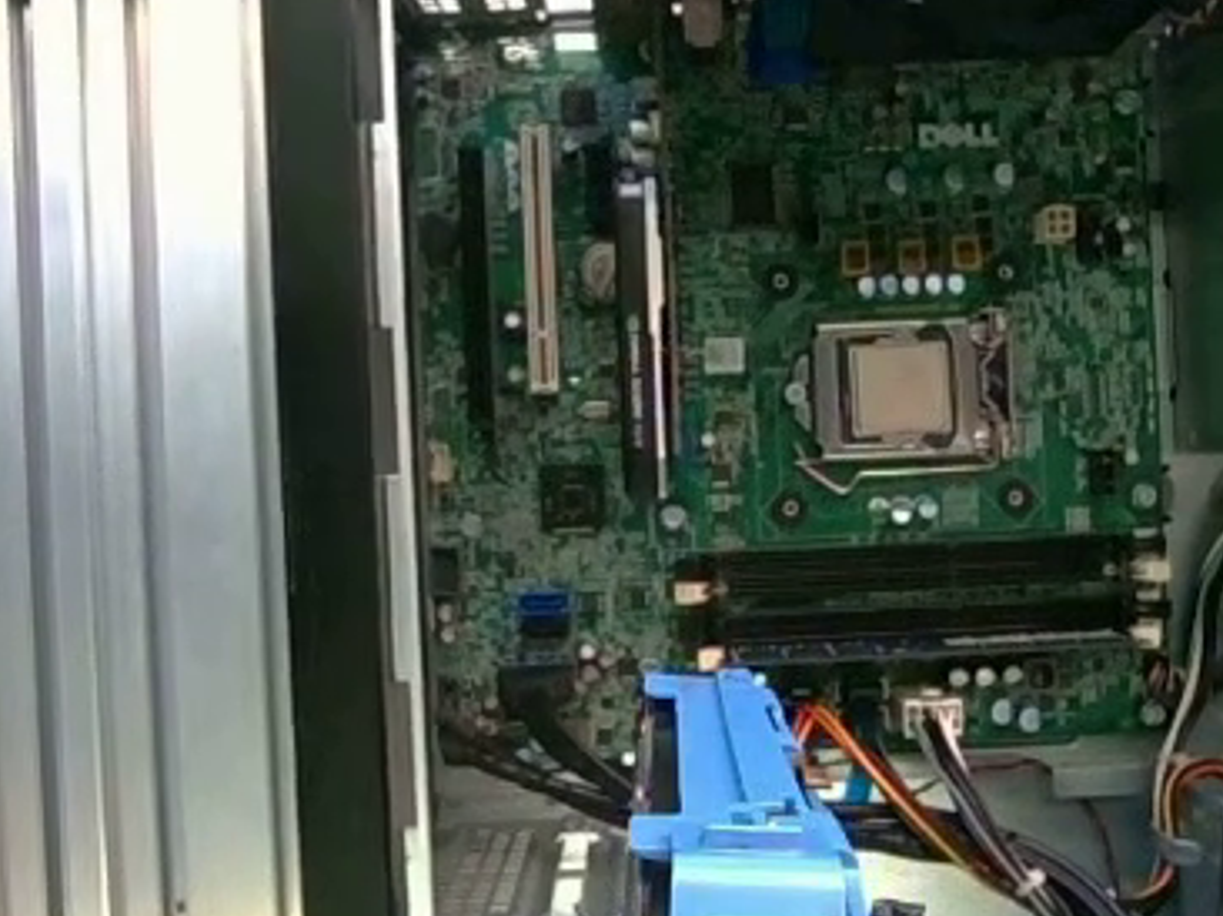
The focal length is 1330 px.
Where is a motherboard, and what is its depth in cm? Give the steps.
Position in the image: (796, 382)
Edge pixels: (783, 84), (792, 692)
Apparent size = sqrt((792 - 783)^2 + (692 - 84)^2) = 608 px
Actual size: about 20.0 cm
Distance from the camera = focal length * actual size / apparent size = 1330 * 20.0 / 608 = 43.8 cm
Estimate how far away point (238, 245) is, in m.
0.45
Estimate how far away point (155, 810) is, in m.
0.45
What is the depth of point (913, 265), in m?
0.43
